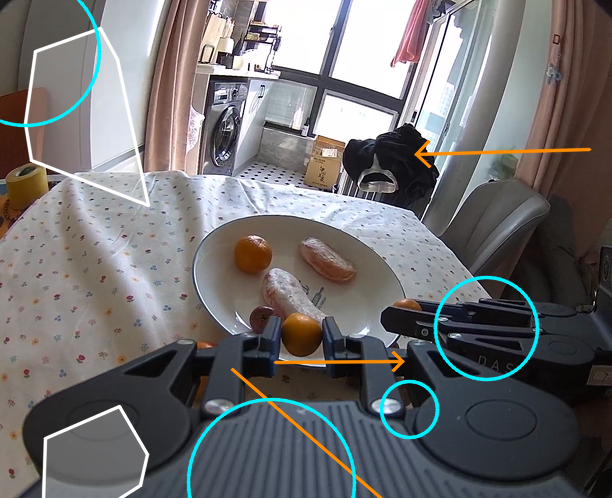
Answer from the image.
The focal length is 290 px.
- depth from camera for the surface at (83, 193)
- 34.2 centimeters
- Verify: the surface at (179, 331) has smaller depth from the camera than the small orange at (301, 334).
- No
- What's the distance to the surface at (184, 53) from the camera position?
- 89.5 centimeters
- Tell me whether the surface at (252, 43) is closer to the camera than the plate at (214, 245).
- No
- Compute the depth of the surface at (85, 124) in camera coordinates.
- 63.8 centimeters
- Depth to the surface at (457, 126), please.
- 127.8 centimeters
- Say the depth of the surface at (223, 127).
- 169.8 centimeters
